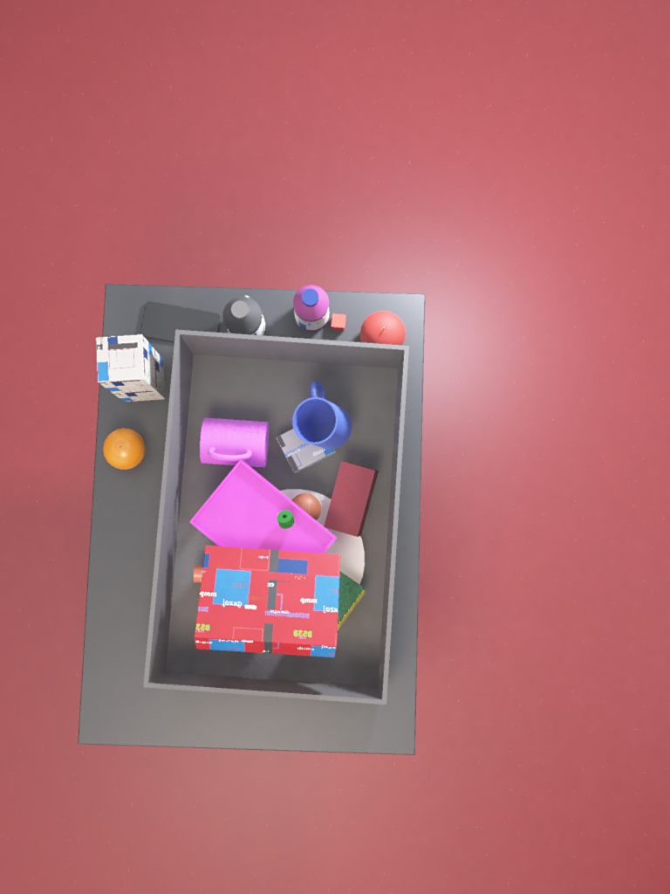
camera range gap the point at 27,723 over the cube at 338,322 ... 0.6 m
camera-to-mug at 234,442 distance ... 1.7 m
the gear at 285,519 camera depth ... 1.7 m
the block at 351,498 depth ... 1.8 m
